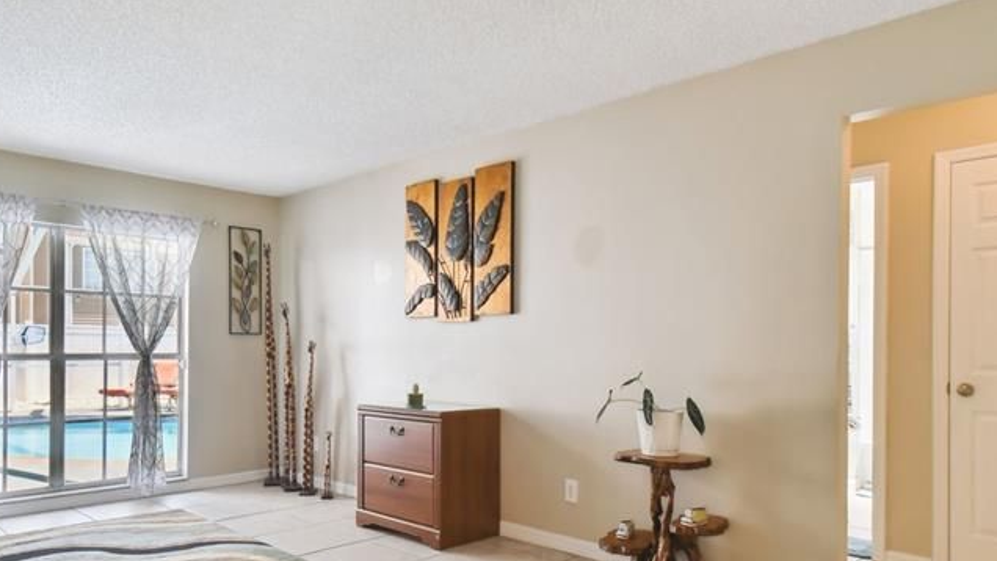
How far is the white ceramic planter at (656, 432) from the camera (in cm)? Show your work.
Edges: (637, 431), (682, 431)
Actual span ≈ 20.0 cm
Span in the image = 682 - 637 = 45 px
Focal length ≈ 700 px
Distance = focal length · actual span / span in the image = 700 · 20.0 / 45 = 311.1 cm
